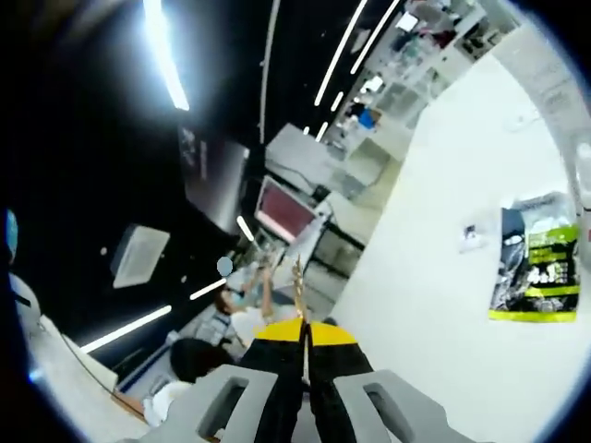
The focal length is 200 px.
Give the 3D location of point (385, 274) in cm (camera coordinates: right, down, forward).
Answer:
(16.2, 9.2, 38.1)

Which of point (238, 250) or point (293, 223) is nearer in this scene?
point (293, 223)

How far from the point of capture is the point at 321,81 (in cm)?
410.8

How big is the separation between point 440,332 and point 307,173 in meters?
4.326

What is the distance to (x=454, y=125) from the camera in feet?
1.247

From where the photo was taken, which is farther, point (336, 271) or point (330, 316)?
point (336, 271)

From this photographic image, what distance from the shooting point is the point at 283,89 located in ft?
10.663

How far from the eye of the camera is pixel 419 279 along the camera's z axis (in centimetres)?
27.6

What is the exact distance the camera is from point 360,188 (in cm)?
385.8

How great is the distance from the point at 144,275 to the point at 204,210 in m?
2.343

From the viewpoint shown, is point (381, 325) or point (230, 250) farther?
point (230, 250)

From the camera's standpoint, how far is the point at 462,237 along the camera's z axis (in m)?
0.228

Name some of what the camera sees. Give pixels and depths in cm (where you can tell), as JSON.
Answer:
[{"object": "table", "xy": [443, 277], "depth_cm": 22.8}, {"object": "green packet", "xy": [536, 268]}]

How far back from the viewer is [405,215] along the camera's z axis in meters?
0.438

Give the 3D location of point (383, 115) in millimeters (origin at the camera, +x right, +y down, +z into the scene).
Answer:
(945, -1436, 2008)

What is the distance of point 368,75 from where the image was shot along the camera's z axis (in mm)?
3678

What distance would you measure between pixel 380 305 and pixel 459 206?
9.11 inches

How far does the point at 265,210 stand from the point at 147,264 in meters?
2.521
